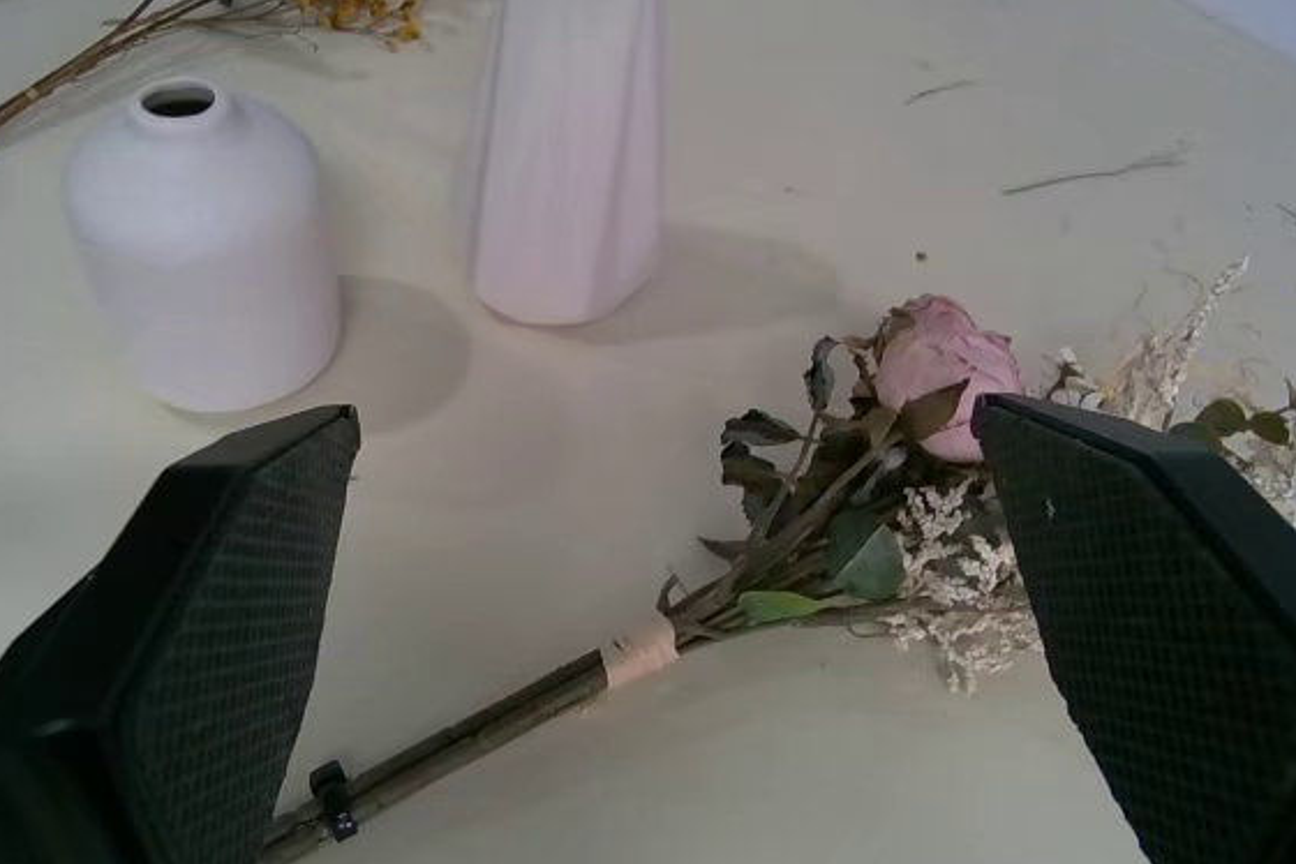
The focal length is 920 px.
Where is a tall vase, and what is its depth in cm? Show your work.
Position in the image: (564, 199)
Opposite edges: (484, 95), (661, 101)
Size in the image = sqrt((661 - 484)**2 + (101 - 95)**2) = 177 px
True size ~ 5.7 cm
Distance = focal length * true size / size in the image = 920 * 5.7 / 177 = 29.6 cm
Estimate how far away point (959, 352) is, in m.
0.257
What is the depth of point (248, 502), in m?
0.073
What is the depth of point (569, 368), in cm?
33.3
